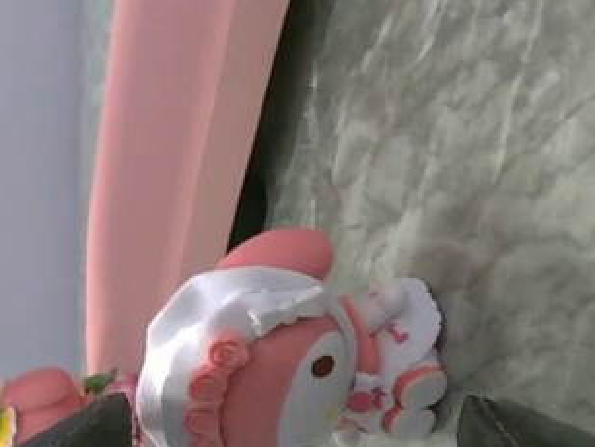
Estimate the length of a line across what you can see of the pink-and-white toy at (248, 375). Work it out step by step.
True size ≈ 6.6 cm
Edge pixels: (138, 422), (430, 298)
Size in pixels = √((430 − 138)² + (422 − 298)²) = 317 px
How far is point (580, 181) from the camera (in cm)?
12.8
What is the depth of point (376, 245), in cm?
19.2
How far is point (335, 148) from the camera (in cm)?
21.3
